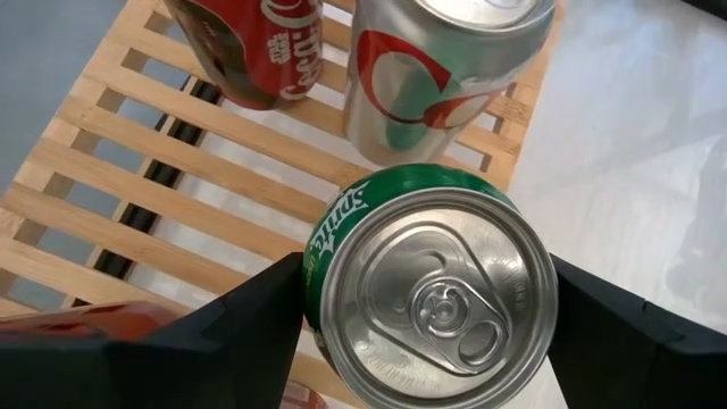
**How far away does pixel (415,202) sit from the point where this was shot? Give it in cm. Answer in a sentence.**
The depth of pixel (415,202) is 8.6 cm.

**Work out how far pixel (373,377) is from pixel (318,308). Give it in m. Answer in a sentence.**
The real-world distance between pixel (373,377) and pixel (318,308) is approximately 0.021 m.

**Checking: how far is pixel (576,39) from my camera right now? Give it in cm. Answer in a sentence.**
From where the picture was taken, pixel (576,39) is about 45.0 cm away.

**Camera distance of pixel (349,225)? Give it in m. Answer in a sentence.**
The estimated depth of pixel (349,225) from the camera is 0.087 m.

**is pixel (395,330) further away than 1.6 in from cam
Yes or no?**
Yes.

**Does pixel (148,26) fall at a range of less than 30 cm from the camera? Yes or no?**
Yes.

